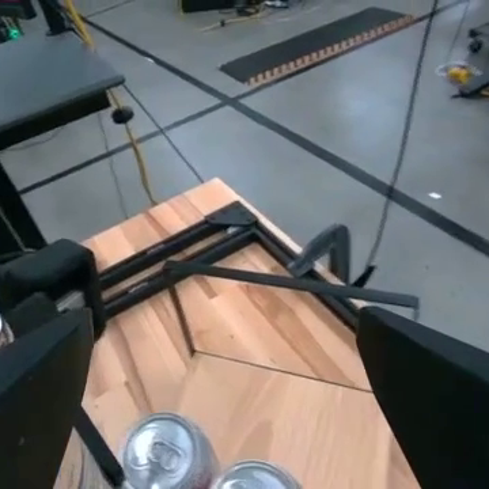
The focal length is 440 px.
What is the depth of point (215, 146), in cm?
248.6
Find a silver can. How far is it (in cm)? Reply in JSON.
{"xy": [169, 455], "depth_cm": 27.2}
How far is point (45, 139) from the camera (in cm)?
299.2
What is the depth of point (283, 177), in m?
2.15
